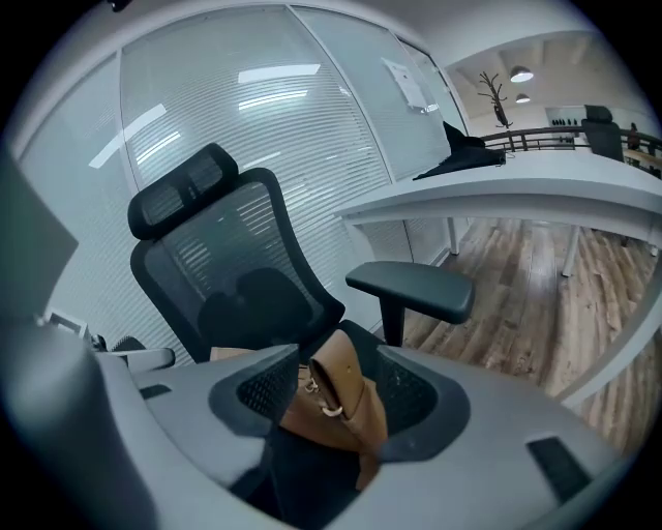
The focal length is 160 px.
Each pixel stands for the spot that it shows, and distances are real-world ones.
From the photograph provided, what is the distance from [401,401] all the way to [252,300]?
43.2 cm

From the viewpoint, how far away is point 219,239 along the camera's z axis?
1.289 feet

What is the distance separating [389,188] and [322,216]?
0.31m

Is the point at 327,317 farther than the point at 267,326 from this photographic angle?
Yes

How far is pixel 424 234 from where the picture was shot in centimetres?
104.4

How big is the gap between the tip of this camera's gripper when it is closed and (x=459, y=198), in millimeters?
342

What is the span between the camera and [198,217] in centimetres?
37.0

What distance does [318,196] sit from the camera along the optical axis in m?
0.64

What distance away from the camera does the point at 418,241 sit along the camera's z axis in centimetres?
102.1

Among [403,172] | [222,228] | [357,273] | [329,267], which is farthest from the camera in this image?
[403,172]

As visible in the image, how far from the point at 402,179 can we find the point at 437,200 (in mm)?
714

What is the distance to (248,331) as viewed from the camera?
40.4cm

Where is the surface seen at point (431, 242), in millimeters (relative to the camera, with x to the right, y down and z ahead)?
(791, -198, 1114)

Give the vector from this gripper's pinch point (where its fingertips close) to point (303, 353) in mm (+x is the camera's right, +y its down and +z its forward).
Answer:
(-89, 235, 375)

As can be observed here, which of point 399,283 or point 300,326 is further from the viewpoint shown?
point 300,326

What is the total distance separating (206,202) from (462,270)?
1.59 meters

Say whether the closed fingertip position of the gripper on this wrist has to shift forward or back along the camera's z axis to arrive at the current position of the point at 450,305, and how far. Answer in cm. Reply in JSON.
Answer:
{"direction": "forward", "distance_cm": 4.9}

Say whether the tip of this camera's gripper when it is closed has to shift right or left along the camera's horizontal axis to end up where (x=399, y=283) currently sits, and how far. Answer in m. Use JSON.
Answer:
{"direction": "right", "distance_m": 0.117}

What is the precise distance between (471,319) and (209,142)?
5.036 feet

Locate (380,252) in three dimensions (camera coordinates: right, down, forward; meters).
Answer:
(0.269, -0.088, 0.855)

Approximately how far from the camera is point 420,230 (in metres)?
1.01

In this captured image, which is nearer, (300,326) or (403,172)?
(300,326)

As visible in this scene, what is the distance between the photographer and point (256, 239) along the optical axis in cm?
42.5

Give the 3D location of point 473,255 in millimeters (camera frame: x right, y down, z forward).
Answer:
(1258, -112, 1117)

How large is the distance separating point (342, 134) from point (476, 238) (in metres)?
1.58

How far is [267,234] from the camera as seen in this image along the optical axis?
1.429 feet

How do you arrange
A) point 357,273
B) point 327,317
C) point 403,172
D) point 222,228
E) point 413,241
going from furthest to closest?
point 413,241
point 403,172
point 327,317
point 222,228
point 357,273
